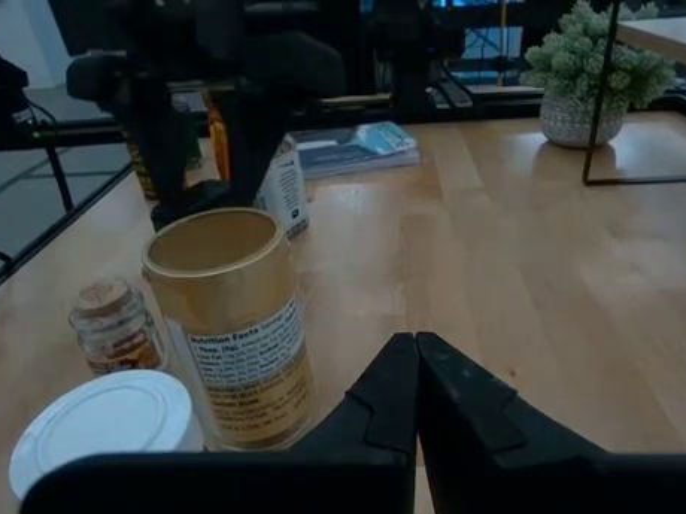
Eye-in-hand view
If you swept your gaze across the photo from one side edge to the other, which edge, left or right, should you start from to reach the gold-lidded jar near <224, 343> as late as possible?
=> right
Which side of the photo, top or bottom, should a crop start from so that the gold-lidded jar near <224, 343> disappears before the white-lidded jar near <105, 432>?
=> top
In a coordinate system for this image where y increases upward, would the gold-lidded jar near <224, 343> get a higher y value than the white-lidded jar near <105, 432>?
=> yes
